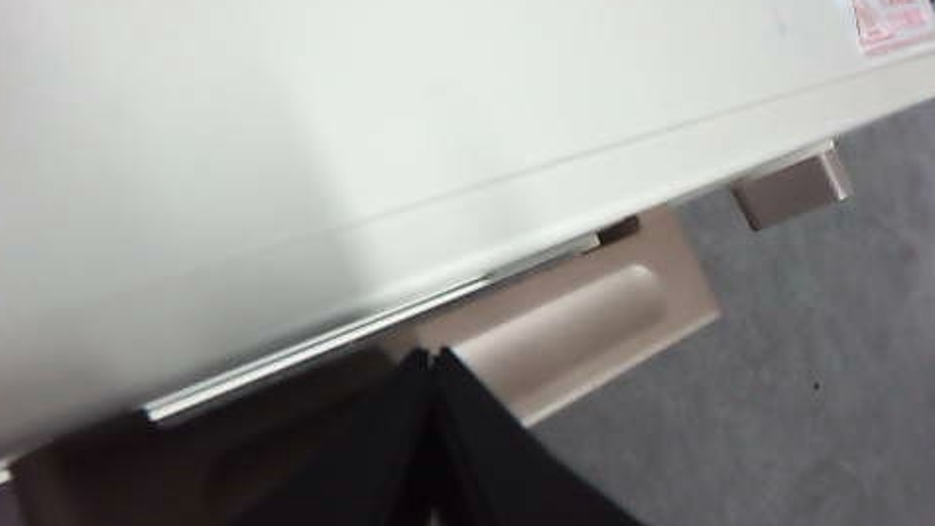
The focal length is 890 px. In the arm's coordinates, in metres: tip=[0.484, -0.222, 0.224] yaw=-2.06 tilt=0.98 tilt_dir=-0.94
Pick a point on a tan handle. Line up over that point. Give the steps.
Tan handle: at (575, 316)
Spot straight below the gripper: (435, 413)
Error right in the picture ≈ 0.037 m
Error up in the picture ≈ 0.026 m
Picture right, in the arm's axes = (cos(yaw), sin(yaw)) = (cos(-2.06), sin(-2.06)) = (-0.470, -0.883)
Picture up, in the arm's axes = (-sin(yaw), cos(yaw)) = (0.883, -0.470)
Move = error right × picture right + error up × picture up = 0.037 × (-0.470, -0.883) + 0.026 × (0.883, -0.470) = (0.006, -0.045) m
Target = tip + move = (0.484, -0.222) + (0.006, -0.045) = (0.490, -0.267) m
Length of the move = √(0.006² + (-0.045)²) = 0.045 m
Lined up already (within 0.02 m)? 0.045 ≥ 0.02, so no
